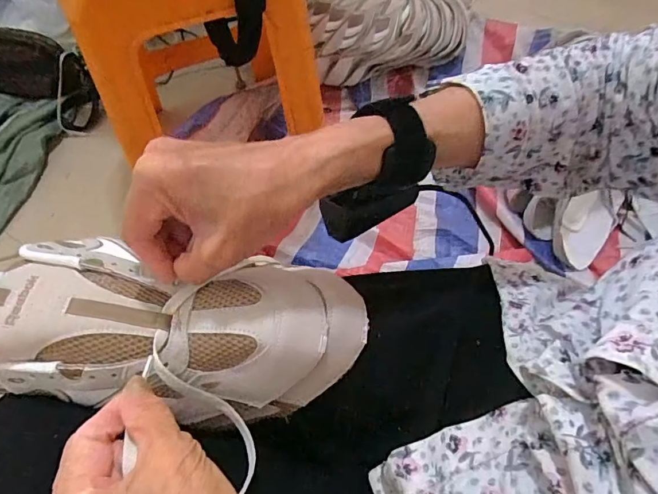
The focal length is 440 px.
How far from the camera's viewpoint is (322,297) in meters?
0.295

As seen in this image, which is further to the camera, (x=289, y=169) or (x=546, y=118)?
(x=546, y=118)

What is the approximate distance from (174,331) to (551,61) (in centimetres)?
29.2

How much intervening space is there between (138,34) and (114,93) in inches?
3.65

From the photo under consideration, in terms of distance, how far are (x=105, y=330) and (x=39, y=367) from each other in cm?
4.6

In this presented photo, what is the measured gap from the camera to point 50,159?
882 millimetres

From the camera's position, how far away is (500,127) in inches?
10.93

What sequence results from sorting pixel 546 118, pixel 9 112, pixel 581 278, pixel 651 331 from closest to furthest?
pixel 651 331, pixel 546 118, pixel 581 278, pixel 9 112

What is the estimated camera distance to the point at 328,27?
0.888m

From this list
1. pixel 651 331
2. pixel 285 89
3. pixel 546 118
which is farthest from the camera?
pixel 285 89

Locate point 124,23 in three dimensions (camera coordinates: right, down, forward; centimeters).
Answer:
(-23.8, -25.8, 49.3)

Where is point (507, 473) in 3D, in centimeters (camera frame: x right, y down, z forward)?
(9.7, 12.4, 25.1)

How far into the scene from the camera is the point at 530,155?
30.4 cm

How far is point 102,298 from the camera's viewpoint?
0.267 m

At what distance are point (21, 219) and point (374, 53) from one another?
780mm

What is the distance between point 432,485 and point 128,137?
0.582 m

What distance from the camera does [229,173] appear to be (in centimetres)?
22.9

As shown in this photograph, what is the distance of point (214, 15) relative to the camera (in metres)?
0.532

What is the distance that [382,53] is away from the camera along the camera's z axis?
36.11 inches

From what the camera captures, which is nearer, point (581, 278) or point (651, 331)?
point (651, 331)

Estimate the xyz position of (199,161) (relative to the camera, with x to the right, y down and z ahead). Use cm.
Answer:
(-6.9, -4.5, 22.8)

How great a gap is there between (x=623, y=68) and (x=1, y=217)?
3.234 ft

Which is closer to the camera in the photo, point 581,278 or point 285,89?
point 285,89
